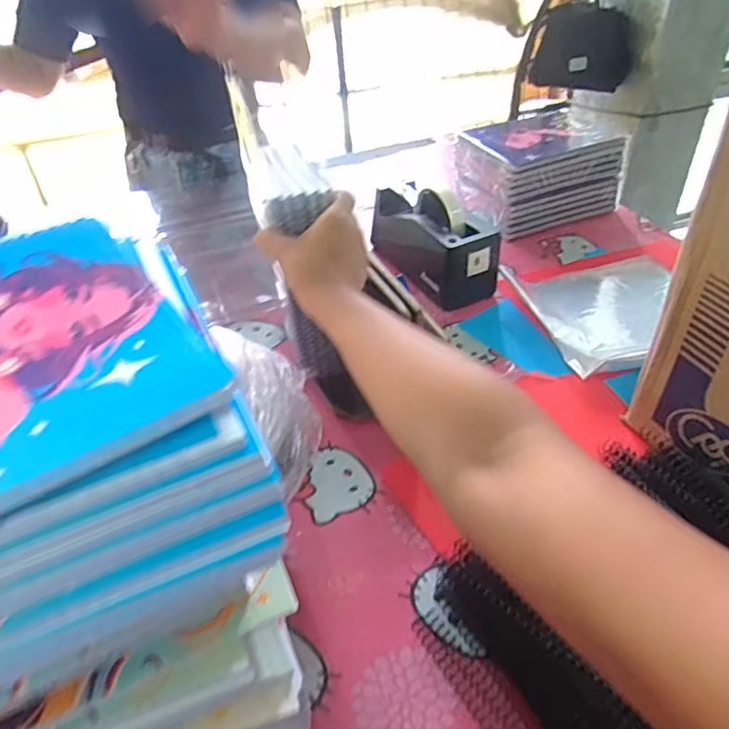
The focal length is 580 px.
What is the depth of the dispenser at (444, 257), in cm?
75.8
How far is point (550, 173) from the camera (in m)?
0.821
